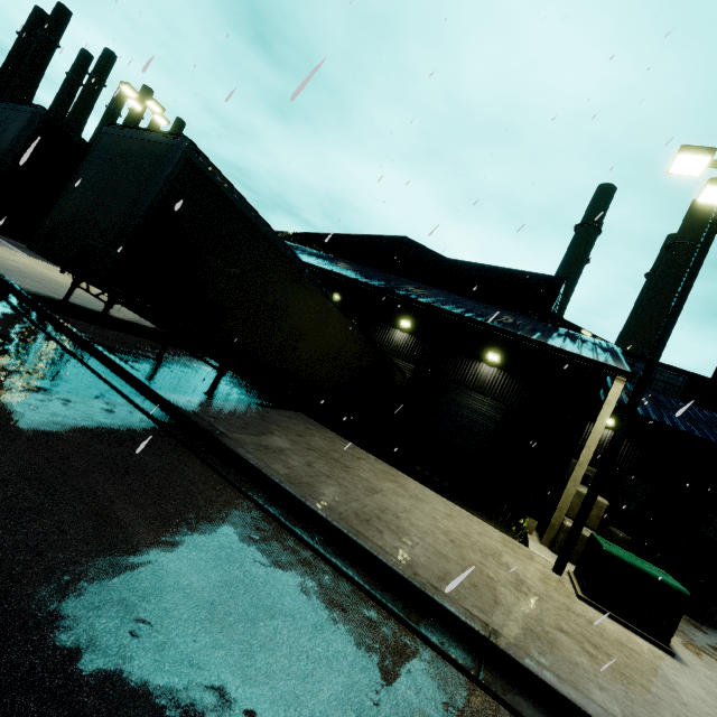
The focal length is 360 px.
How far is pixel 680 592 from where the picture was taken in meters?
6.25

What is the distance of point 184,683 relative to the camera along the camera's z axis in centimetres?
239

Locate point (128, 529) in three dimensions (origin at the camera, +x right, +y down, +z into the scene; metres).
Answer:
(-2.27, 1.68, 3.53)

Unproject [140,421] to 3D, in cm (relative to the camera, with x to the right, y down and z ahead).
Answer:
(-369, 107, 608)

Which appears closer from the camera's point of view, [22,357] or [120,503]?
[120,503]

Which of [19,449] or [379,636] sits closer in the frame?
[379,636]

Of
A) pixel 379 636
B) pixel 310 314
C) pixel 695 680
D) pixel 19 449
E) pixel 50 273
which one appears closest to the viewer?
pixel 379 636

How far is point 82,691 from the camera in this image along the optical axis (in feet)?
6.88

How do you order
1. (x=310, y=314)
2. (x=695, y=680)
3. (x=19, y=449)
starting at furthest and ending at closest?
(x=310, y=314)
(x=695, y=680)
(x=19, y=449)

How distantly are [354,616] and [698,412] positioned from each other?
22.1 meters

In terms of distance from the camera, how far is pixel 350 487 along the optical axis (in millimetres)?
6863

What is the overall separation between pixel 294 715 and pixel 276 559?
5.57 ft

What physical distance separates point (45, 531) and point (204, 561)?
136 cm

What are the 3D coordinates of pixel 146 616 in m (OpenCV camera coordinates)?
(-1.62, 1.97, 2.73)

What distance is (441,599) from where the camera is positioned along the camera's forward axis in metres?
4.37

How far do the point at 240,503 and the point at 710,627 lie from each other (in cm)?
1341

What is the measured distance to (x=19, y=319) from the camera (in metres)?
8.48

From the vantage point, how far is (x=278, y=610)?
3.41m

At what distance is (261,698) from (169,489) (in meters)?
2.73

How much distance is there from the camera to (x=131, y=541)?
3.39m

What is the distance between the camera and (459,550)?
6.32 metres

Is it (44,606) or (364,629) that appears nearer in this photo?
(44,606)

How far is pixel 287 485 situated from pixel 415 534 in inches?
92.8
